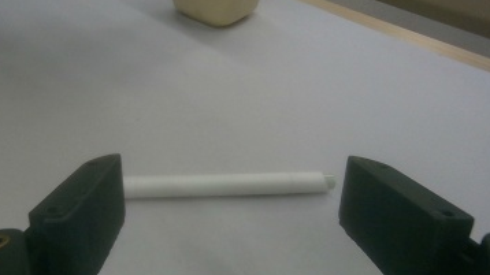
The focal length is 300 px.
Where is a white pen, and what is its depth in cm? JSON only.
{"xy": [223, 185], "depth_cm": 18.1}
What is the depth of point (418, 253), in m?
0.069
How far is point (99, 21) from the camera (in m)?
0.319
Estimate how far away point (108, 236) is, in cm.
8.1
